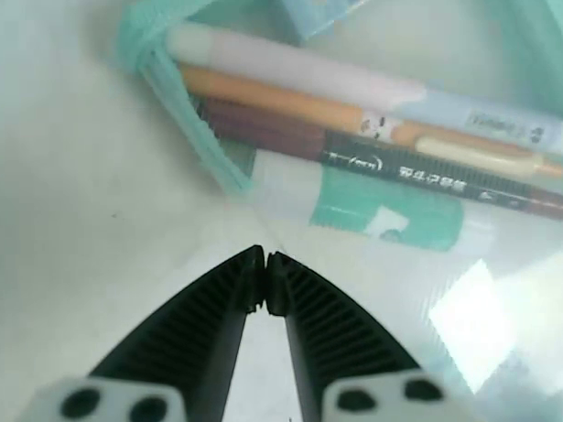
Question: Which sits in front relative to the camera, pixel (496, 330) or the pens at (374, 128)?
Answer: The pens at (374, 128)

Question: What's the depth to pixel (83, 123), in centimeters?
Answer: ~14.0 cm

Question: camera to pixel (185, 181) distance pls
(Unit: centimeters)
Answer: ~14.8 cm

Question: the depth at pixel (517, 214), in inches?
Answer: ~6.8 in

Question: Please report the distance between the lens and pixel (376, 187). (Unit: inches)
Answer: ~6.0 in

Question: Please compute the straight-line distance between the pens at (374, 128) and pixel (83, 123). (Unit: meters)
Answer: ~0.099 m

